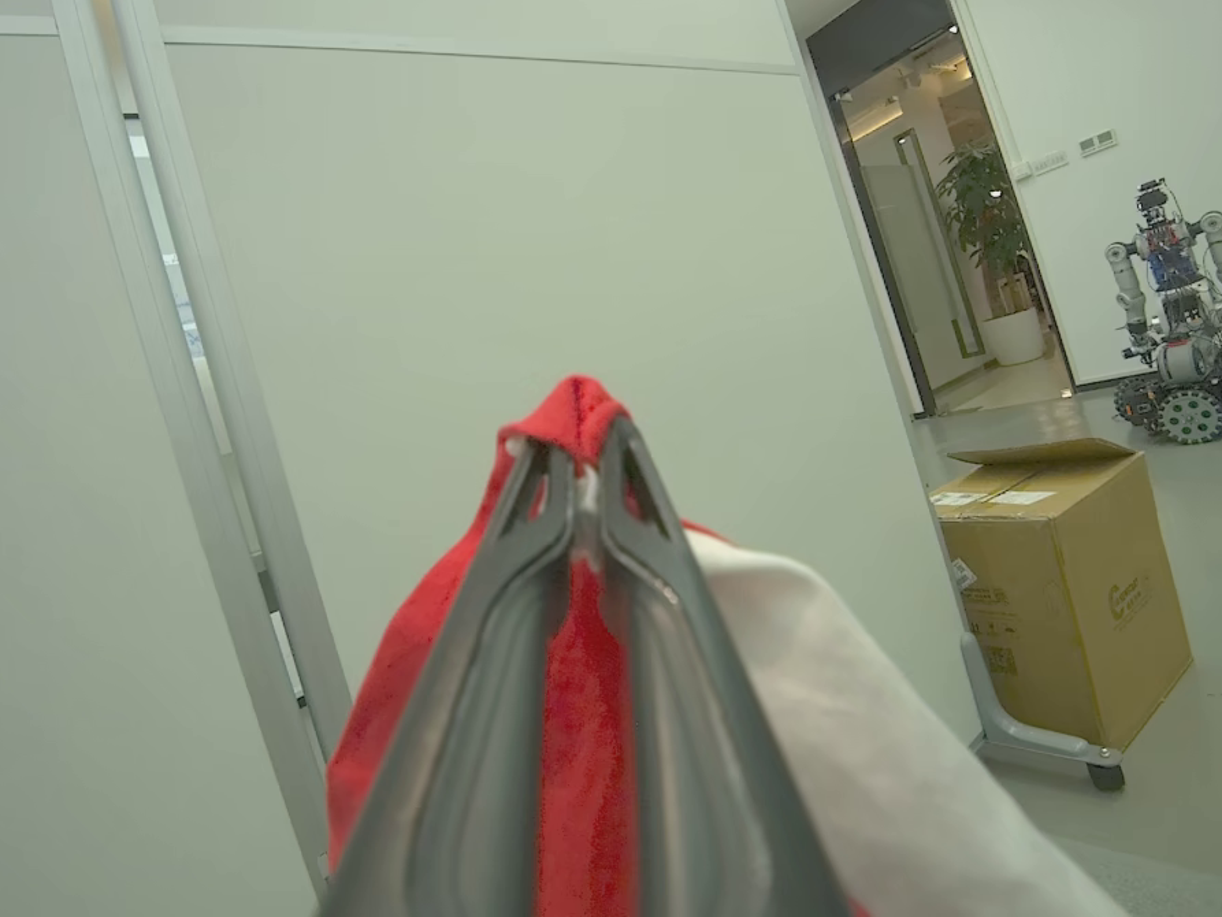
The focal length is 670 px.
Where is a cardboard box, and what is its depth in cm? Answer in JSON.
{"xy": [1047, 515], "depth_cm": 91.4}
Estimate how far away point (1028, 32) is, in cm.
253.3
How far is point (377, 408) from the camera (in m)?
0.592
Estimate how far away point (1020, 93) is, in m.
2.617
